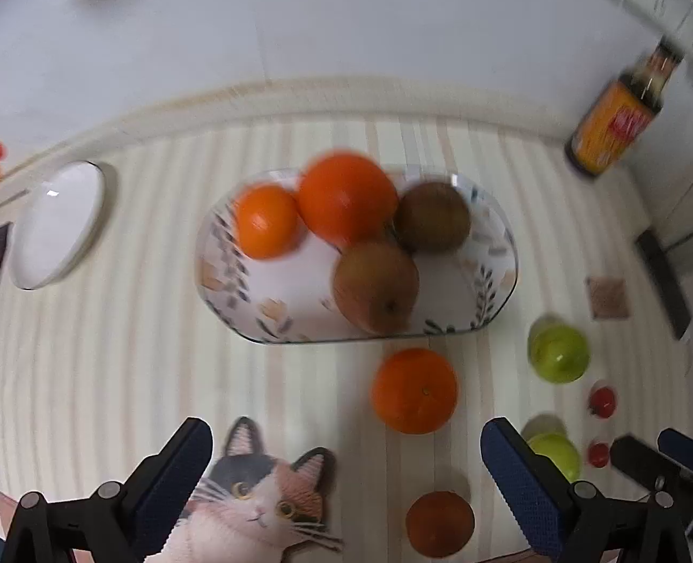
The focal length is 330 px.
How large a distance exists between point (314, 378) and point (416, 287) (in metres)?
0.110

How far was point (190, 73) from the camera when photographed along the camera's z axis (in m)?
0.279

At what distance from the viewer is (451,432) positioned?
0.242 meters

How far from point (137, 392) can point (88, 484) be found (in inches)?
4.96

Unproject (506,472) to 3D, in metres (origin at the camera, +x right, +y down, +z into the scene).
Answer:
(0.049, 0.056, 0.079)

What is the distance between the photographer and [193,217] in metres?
0.305

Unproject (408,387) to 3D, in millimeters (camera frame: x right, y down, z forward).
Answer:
(42, 70, 209)

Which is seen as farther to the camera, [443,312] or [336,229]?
[443,312]

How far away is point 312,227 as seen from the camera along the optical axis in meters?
0.249

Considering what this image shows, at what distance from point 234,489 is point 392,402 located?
0.153 m

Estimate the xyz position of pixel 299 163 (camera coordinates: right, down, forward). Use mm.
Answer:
(-49, -125, 330)

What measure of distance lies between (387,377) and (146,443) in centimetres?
22.1

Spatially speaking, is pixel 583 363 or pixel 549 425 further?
pixel 549 425

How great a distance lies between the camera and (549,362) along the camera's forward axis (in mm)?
229

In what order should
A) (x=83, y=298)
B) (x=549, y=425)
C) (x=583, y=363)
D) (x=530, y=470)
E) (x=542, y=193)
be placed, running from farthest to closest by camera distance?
(x=542, y=193), (x=83, y=298), (x=549, y=425), (x=583, y=363), (x=530, y=470)

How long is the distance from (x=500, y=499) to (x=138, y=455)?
1.087ft

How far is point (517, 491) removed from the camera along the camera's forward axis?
0.228ft

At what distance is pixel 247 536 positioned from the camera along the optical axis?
8.04 inches

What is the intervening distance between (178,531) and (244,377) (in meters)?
0.162

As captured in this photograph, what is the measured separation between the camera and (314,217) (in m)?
0.242

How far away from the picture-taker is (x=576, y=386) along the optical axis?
0.257 metres

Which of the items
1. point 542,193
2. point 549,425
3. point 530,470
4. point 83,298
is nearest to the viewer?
point 530,470

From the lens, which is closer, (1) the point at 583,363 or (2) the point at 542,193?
(1) the point at 583,363
